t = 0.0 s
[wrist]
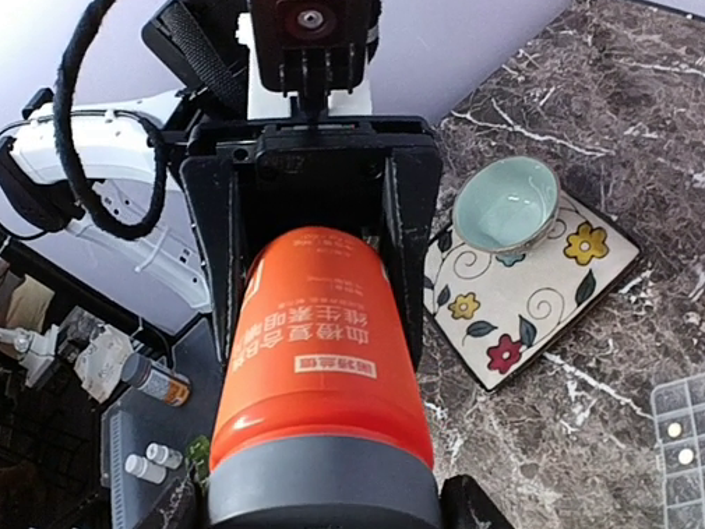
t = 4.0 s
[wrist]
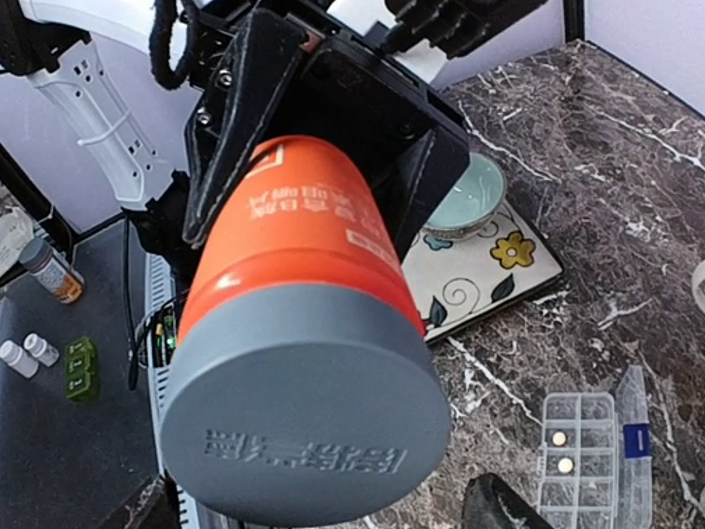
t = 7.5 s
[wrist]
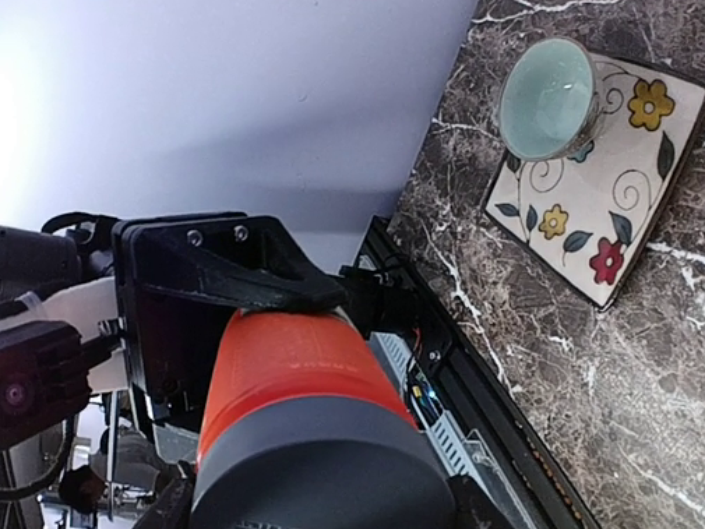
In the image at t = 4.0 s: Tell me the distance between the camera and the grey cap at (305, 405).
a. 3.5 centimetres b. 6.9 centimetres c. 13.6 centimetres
b
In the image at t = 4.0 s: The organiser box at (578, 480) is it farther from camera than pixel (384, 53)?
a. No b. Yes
b
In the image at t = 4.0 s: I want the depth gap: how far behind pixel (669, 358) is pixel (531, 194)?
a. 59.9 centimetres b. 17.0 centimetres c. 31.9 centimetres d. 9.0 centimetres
b
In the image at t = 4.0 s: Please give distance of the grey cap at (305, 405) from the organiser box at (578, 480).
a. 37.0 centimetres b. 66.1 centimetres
a
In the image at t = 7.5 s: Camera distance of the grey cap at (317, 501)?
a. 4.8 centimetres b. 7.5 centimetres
b
